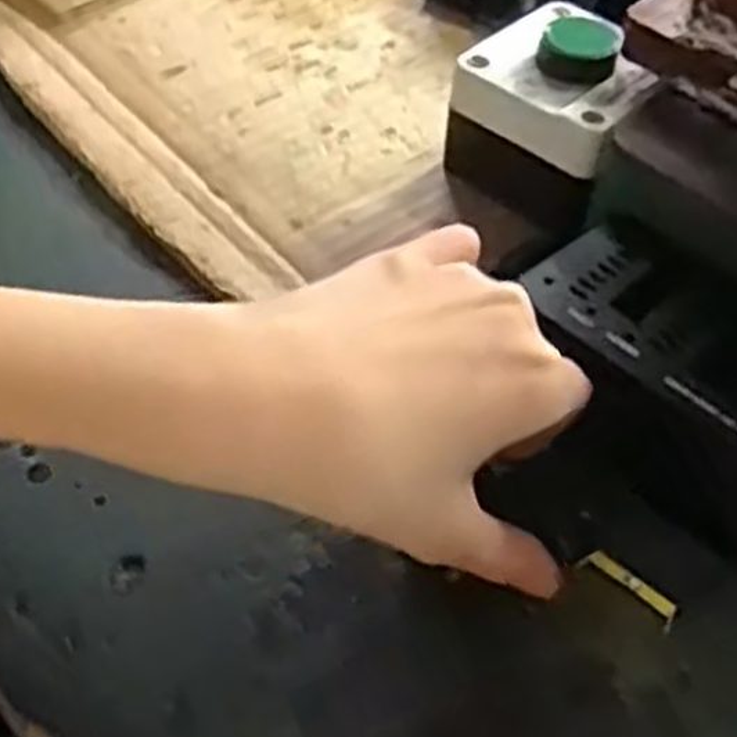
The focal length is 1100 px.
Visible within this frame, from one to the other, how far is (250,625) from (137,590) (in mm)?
35

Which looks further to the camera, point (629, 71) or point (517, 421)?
point (629, 71)

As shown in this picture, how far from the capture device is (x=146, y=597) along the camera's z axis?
12.89 inches

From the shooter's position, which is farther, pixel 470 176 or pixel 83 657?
pixel 470 176

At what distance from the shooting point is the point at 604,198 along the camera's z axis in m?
0.382

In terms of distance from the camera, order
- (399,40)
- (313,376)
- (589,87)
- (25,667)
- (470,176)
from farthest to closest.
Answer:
(399,40), (470,176), (589,87), (25,667), (313,376)

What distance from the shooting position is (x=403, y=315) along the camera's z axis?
0.928ft

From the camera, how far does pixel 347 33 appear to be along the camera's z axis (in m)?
0.488

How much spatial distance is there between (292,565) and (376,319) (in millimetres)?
94

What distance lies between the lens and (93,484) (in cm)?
34.4

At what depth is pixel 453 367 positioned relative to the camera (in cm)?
27.7

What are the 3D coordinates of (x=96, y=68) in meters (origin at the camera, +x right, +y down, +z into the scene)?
(-0.119, -0.131, 0.466)

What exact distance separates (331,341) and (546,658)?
4.56 inches

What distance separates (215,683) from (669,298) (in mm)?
181

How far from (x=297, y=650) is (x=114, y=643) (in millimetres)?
52

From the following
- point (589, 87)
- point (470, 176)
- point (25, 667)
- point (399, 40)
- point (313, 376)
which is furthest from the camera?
point (399, 40)

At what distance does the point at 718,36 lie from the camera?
367 mm

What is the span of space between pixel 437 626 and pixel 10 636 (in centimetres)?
12.0

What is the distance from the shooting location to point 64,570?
32.8cm

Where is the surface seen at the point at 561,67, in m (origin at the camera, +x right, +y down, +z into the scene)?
(0.071, -0.111, 0.402)

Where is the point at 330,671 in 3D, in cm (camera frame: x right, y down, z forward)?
(-1.1, 8.4, 31.8)

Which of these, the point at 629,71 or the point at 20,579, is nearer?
the point at 20,579

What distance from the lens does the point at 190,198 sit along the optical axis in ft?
1.374
